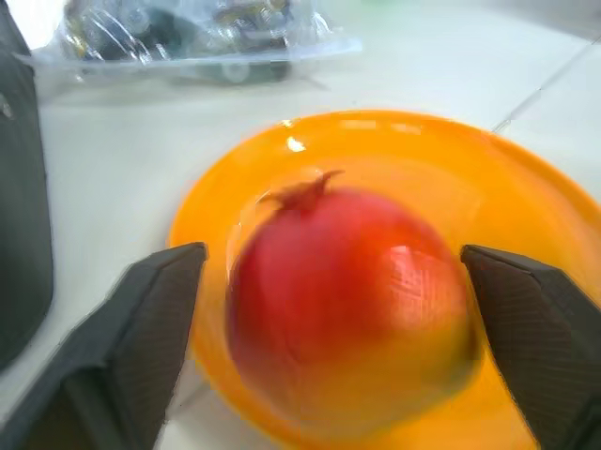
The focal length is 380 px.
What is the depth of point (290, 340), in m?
0.082
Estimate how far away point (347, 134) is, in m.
0.248
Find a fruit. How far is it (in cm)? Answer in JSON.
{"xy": [351, 337], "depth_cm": 7.8}
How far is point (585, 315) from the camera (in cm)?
6.3
